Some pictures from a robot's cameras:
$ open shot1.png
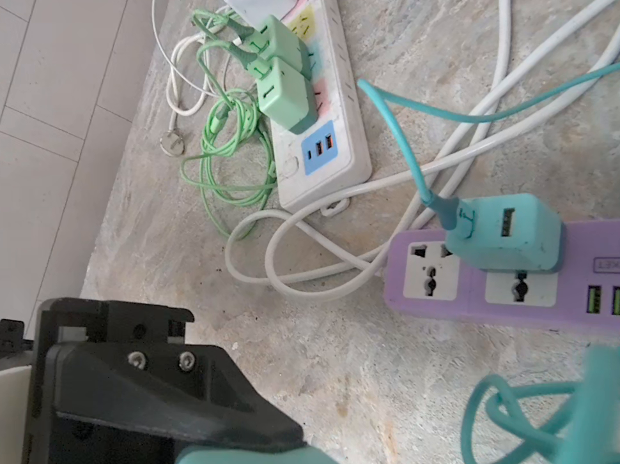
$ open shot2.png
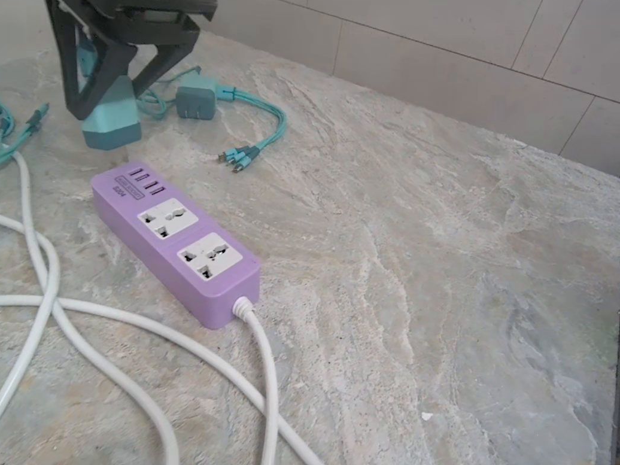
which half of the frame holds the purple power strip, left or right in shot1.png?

Right

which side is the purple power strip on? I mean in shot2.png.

Left

